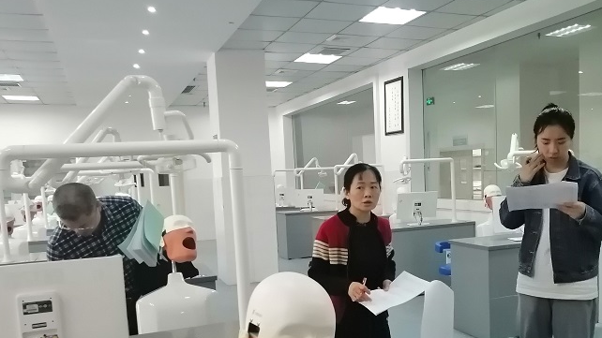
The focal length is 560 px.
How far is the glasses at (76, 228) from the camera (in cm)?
238.0
